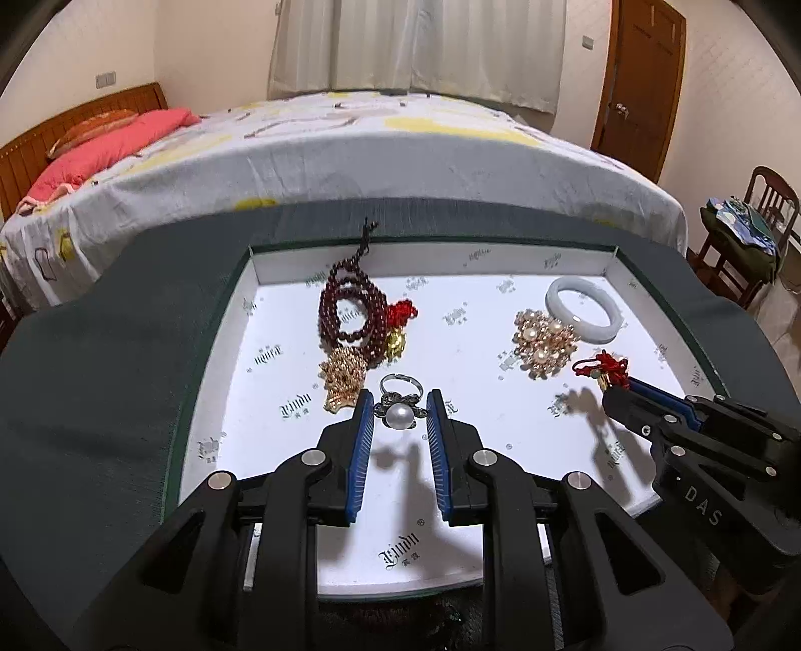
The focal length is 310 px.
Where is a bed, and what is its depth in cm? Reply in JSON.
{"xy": [374, 144], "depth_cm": 37.0}
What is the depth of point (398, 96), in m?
1.278
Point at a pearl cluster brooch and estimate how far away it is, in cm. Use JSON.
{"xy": [542, 341], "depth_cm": 18.5}
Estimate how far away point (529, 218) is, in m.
0.371
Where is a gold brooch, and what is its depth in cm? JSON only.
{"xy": [343, 375], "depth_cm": 15.8}
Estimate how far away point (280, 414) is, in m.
0.149
